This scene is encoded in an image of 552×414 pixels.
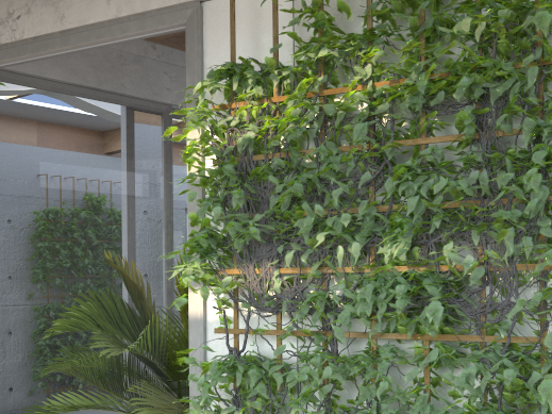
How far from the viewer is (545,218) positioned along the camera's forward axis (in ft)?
9.42

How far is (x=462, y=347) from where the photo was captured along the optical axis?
9.84ft

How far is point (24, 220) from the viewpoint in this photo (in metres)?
4.52

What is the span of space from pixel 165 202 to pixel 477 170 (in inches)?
59.0

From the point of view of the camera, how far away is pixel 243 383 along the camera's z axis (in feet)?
11.6

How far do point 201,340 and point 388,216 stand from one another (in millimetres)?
1041

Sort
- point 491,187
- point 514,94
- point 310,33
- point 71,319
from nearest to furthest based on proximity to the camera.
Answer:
point 491,187 < point 514,94 < point 310,33 < point 71,319

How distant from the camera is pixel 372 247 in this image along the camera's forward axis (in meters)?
3.23

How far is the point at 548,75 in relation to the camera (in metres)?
2.94

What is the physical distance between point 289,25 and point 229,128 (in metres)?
0.47

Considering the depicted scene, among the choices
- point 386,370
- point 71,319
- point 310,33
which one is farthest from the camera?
point 71,319

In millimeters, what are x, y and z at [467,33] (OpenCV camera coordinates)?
(583, -526, 2891)

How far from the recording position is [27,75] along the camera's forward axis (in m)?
4.55

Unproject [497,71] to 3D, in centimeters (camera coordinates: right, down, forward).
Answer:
(67, -41, 287)

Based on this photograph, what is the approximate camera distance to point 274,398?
3364mm

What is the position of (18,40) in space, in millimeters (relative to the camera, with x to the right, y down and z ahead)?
(-1212, -779, 4535)

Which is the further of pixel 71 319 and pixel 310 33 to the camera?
pixel 71 319

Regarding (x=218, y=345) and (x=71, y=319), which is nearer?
(x=218, y=345)

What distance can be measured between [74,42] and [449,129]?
74.9 inches

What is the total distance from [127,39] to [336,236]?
1.48 metres

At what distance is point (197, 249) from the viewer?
11.8 ft

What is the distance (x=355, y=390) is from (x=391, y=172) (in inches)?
31.9
